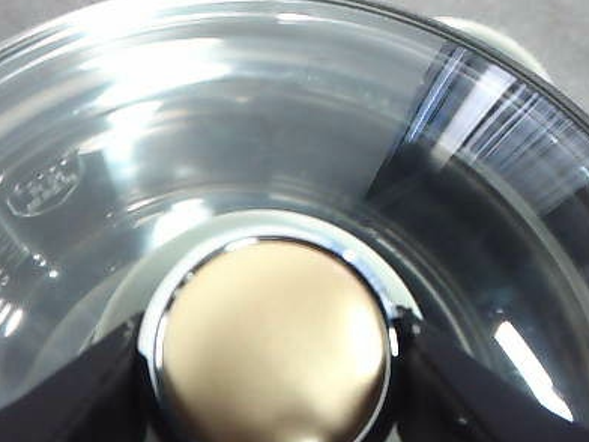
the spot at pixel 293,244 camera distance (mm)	117
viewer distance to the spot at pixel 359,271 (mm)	117
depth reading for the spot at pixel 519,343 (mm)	193
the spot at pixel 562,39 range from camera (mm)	403
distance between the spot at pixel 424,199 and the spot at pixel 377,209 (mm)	14
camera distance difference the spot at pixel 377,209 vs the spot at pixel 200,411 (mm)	94
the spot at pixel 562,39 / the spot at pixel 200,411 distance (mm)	367
